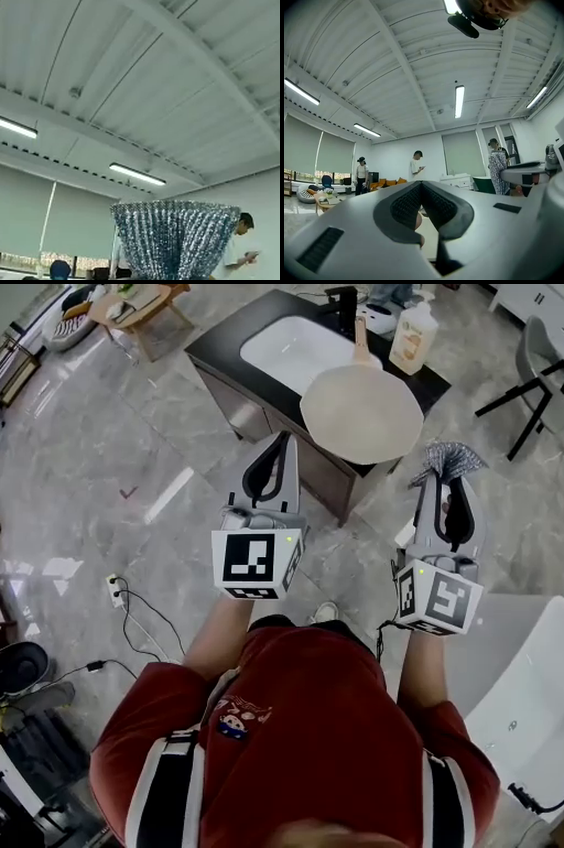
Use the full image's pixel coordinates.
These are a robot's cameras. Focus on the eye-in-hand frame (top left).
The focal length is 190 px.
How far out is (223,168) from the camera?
3.450 m

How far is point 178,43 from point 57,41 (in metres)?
1.155

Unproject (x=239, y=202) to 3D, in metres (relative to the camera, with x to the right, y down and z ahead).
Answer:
(1.881, 1.126, 3.089)

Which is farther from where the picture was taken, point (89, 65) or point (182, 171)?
point (182, 171)

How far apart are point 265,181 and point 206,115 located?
180.5cm

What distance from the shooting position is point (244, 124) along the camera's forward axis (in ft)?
7.679

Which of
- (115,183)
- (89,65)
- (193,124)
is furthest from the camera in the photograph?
(115,183)

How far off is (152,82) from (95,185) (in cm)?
323.8

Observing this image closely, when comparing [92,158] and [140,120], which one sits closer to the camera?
[140,120]

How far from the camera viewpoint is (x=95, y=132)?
9.365 ft

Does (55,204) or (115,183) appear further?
(115,183)

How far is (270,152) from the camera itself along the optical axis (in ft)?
8.949

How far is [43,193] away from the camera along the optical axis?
398.8 cm

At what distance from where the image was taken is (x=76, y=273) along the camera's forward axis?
357.5 cm

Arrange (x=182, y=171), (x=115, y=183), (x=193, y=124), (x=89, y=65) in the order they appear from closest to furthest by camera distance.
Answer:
(x=89, y=65)
(x=193, y=124)
(x=182, y=171)
(x=115, y=183)

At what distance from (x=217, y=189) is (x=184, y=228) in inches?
158.20

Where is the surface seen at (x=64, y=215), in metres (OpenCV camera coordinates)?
(-1.808, 1.674, 4.032)

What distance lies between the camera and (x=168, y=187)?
472.0 cm

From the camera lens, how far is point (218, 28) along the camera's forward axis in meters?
1.463

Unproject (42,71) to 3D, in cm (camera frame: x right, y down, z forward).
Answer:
(-110.9, -81.0, 211.7)

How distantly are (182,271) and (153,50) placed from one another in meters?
1.920

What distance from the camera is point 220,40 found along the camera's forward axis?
1.548m

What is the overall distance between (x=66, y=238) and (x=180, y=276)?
465.4 centimetres
